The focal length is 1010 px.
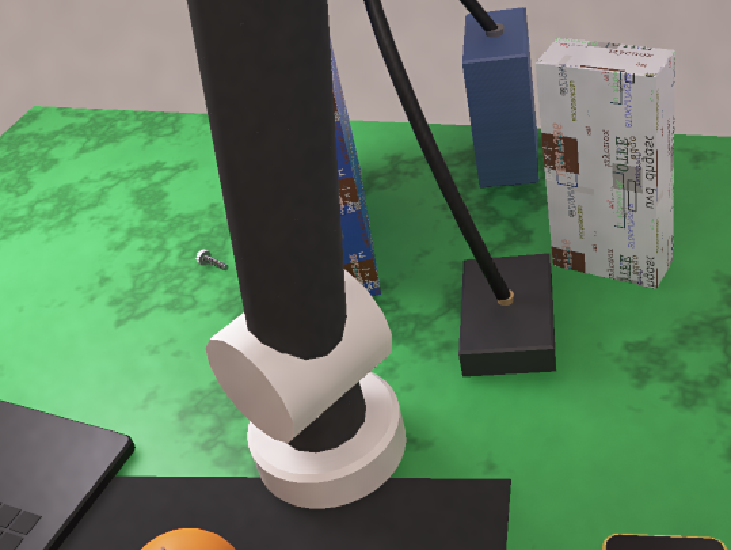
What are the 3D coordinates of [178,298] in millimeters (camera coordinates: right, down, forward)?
(-163, 20, 883)

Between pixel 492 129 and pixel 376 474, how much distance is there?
352 millimetres

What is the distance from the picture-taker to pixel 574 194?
2.496 ft

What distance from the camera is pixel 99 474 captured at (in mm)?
722

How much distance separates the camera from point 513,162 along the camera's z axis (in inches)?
35.39

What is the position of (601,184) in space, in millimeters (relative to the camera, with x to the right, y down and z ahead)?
(173, -67, 740)

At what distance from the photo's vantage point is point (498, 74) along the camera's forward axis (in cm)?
84.5

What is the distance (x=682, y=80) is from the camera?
212.9 cm

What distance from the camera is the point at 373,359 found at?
0.642m

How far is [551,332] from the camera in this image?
0.725 meters

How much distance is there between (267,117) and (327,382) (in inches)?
8.03

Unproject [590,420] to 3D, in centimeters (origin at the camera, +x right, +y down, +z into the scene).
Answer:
(15.5, 10.0, 68.9)

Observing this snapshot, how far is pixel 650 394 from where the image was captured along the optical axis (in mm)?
697

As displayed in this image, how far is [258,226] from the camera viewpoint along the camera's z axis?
521 mm
